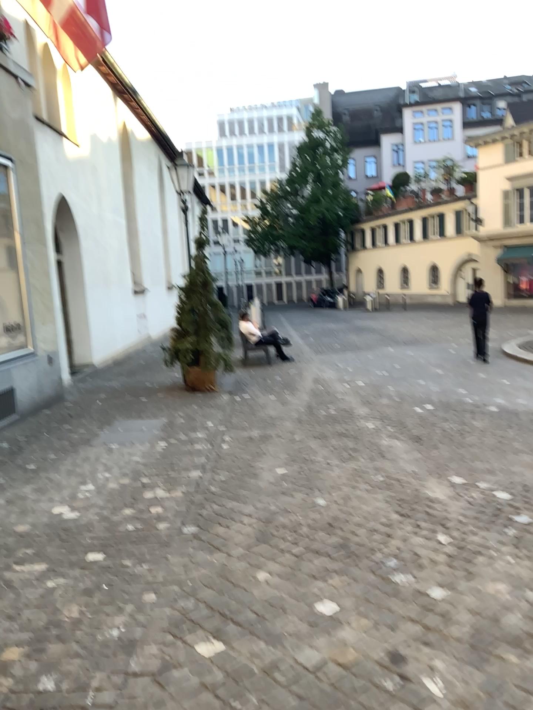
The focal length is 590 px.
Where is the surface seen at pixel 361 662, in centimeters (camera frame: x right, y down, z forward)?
(38, 126, 236)

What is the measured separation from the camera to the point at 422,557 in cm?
329

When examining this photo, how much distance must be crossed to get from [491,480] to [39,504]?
3541mm

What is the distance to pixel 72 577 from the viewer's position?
335cm

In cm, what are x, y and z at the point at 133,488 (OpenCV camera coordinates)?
(-111, 119, 498)

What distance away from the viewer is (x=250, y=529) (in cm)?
393

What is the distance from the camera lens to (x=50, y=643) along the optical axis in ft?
8.68

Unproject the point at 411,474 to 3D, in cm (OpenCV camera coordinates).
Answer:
(118, 103, 479)

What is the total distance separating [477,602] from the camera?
276 cm

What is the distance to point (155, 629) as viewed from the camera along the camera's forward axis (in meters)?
2.72

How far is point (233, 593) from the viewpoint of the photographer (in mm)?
3035

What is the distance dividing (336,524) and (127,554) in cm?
134

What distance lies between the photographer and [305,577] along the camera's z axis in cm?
318

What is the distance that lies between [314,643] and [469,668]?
63 cm

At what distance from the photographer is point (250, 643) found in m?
2.56
